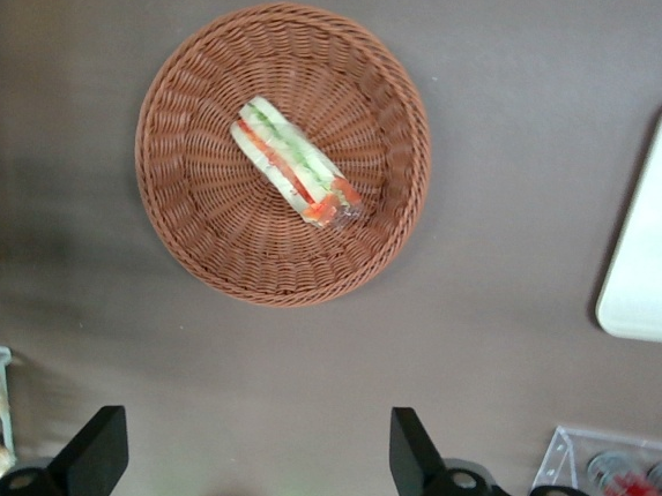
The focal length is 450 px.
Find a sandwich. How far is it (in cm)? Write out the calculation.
Position in the image: (295, 178)
Opposite edges: (273, 185), (314, 147)
Size in the image = √((314 - 273)² + (185 - 147)²) = 56 px
Actual size ≈ 5.0 cm
Distance = focal length · actual size / size in the image = 450 · 5.0 / 56 = 40.2 cm
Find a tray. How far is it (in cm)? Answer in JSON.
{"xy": [633, 287], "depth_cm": 50.0}
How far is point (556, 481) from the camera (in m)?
0.598
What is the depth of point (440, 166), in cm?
48.2
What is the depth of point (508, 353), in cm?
54.5
